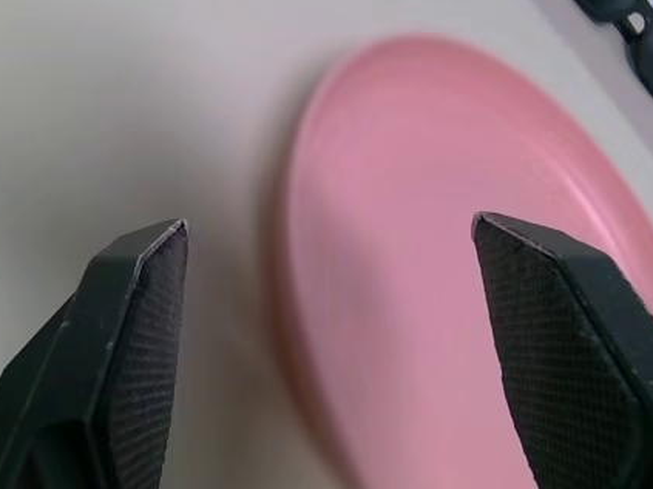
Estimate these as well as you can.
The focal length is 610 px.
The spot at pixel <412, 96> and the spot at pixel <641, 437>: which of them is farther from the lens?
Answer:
spot at pixel <412, 96>
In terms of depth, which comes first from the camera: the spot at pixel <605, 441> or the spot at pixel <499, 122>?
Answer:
spot at pixel <605, 441>
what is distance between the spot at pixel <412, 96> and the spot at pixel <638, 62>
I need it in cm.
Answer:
28.9
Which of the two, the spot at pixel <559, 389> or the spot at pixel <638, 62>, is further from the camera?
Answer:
spot at pixel <638, 62>
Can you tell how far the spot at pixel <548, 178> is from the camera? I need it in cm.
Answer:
26.7
